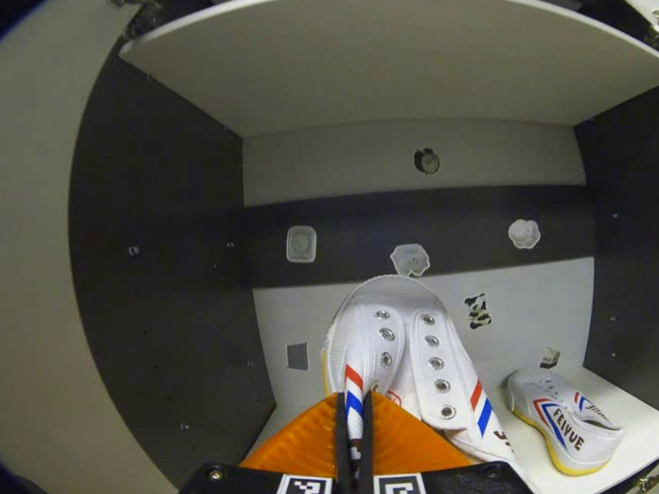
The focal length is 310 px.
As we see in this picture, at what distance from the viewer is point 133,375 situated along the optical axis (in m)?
0.14

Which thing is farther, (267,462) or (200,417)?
(200,417)

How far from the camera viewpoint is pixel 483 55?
0.600ft

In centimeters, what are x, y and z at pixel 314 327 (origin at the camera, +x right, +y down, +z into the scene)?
(-1.9, 11.4, 36.4)

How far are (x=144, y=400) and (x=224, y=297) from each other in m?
0.17

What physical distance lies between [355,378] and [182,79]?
0.935 ft

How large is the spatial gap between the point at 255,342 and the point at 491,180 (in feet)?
1.22

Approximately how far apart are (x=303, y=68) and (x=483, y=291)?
0.34 metres

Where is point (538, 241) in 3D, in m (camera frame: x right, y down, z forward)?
(0.266, -0.010, 0.320)

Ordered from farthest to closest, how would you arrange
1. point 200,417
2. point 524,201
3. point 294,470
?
point 524,201, point 200,417, point 294,470

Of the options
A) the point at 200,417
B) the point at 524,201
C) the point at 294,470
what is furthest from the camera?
the point at 524,201

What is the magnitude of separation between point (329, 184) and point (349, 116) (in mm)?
96

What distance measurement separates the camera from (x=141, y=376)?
5.87 inches

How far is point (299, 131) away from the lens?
351 mm

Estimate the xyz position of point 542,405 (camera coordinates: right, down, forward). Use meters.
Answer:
(0.223, 0.192, 0.220)

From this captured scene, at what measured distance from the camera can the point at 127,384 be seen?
0.13 metres

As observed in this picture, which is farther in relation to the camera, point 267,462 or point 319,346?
point 319,346

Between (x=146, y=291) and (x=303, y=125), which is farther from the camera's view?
(x=303, y=125)

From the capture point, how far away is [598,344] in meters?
0.28

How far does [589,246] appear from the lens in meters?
0.31

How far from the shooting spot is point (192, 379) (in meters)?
0.21

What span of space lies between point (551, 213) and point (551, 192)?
0.03 m

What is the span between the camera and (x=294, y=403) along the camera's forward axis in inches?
14.81
